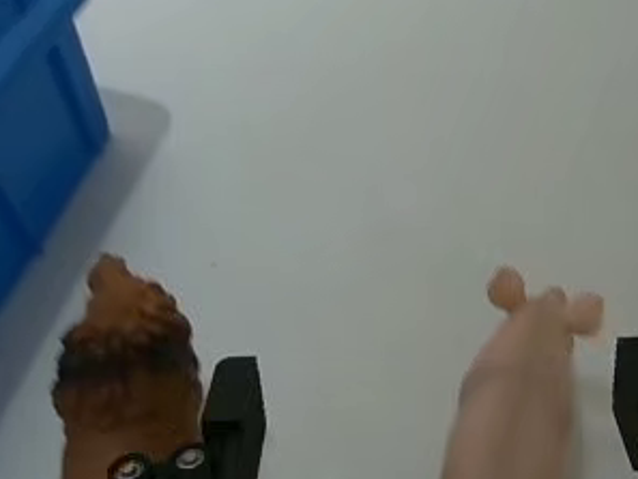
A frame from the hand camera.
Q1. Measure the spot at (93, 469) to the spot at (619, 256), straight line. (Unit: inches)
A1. about 6.8 in

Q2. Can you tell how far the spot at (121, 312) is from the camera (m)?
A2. about 0.198 m

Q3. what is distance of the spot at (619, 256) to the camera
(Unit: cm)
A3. about 27.5 cm

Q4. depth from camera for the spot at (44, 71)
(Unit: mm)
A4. about 275 mm

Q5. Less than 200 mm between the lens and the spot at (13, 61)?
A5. no

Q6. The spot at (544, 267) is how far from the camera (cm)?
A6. about 27.5 cm

